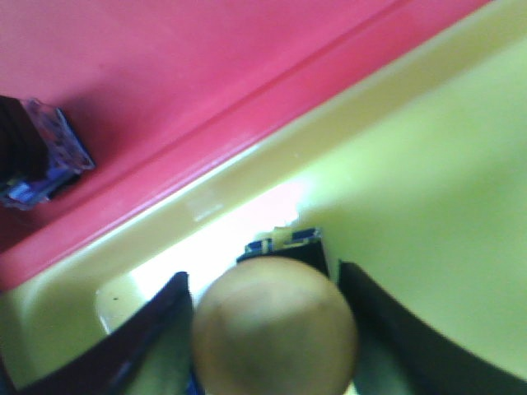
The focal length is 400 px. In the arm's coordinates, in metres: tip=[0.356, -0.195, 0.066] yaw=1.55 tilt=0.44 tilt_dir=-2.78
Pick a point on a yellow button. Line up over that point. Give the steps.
Yellow button: at (277, 329)
Where the gripper would land: (271, 299)
Error right in the picture ≈ 0.006 m
Error up in the picture ≈ -0.001 m
Picture right, in the arm's axes = (cos(yaw), sin(yaw)) = (cos(1.55), sin(1.55)) = (0.021, 1.000)
Picture up, in the arm's axes = (-sin(yaw), cos(yaw)) = (-1.000, 0.021)
Move = error right × picture right + error up × picture up = 0.006 × (0.021, 1.000) + (-0.001) × (-1.000, 0.021) = (0.001, 0.006) m
Goal = tip + move = (0.356, -0.195) + (0.001, 0.006) = (0.357, -0.189) m
Length of the move = √(0.001² + 0.006²) = 0.006 m
Lined up before the move (within 0.02 m)? 0.006 < 0.02, so yes
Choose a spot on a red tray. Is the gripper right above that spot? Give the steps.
Red tray: at (165, 74)
Where the gripper would land: (271, 299)
Error right in the picture ≈ -0.052 m
Error up in the picture ≈ 0.085 m
Picture right, in the arm's axes = (cos(yaw), sin(yaw)) = (cos(1.55), sin(1.55)) = (0.021, 1.000)
Picture up, in the arm's axes = (-sin(yaw), cos(yaw)) = (-1.000, 0.021)
Move = error right × picture right + error up × picture up = -0.052 × (0.021, 1.000) + 0.085 × (-1.000, 0.021) = (-0.086, -0.050) m
Goal = tip + move = (0.356, -0.195) + (-0.086, -0.050) = (0.270, -0.245) m
Length of the move = √((-0.086)² + (-0.050)²) = 0.099 m
Lined up (within 0.02 m)? 0.099 ≥ 0.02, so no
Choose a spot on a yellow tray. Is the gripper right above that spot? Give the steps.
Yellow tray: at (428, 164)
Where the gripper would land: (271, 299)
Error right in the picture ≈ 0.054 m
Error up in the picture ≈ 0.042 m
Picture right, in the arm's axes = (cos(yaw), sin(yaw)) = (cos(1.55), sin(1.55)) = (0.021, 1.000)
Picture up, in the arm's axes = (-sin(yaw), cos(yaw)) = (-1.000, 0.021)
Move = error right × picture right + error up × picture up = 0.054 × (0.021, 1.000) + 0.042 × (-1.000, 0.021) = (-0.041, 0.055) m
Goal = tip + move = (0.356, -0.195) + (-0.041, 0.055) = (0.315, -0.140) m
Length of the move = √((-0.041)² + 0.055²) = 0.069 m
Lined up (within 0.02 m)? 0.069 ≥ 0.02, so no
